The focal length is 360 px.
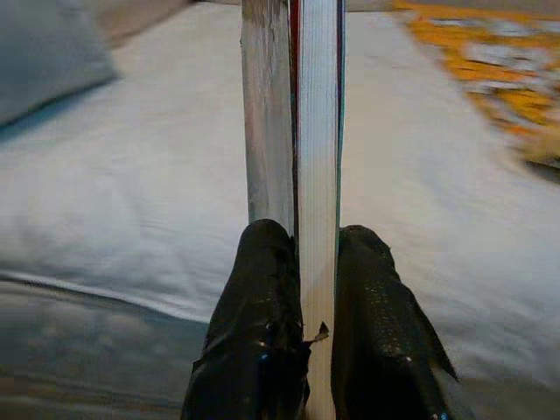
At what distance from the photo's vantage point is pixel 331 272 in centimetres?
7.4

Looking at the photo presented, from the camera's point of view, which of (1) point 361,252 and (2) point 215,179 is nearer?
(1) point 361,252

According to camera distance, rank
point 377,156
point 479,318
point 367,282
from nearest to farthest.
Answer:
1. point 367,282
2. point 479,318
3. point 377,156

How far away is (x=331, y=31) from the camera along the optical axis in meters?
0.073

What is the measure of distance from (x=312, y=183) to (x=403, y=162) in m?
0.434

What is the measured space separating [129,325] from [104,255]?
87 millimetres

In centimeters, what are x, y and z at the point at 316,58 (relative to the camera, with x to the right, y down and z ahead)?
(0.8, -3.1, 7.4)

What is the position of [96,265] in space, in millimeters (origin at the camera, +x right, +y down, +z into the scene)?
(-195, 62, 381)

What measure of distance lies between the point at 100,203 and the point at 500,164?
505 millimetres

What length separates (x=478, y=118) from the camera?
570 mm

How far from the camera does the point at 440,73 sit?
2.380 ft

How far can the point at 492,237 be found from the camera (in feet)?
1.254

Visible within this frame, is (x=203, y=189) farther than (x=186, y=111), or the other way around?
(x=186, y=111)

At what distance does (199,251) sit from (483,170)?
0.376 m

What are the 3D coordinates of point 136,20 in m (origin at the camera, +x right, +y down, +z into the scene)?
(-0.363, -0.483, 0.908)

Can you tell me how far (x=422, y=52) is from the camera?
2.667ft

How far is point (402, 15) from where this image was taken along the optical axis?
40.59 inches

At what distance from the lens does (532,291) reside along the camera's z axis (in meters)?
0.356

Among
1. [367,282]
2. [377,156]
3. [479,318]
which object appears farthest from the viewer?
[377,156]

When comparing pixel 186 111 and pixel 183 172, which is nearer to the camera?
pixel 183 172

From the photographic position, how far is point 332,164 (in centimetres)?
7.4

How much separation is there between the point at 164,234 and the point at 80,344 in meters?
0.189
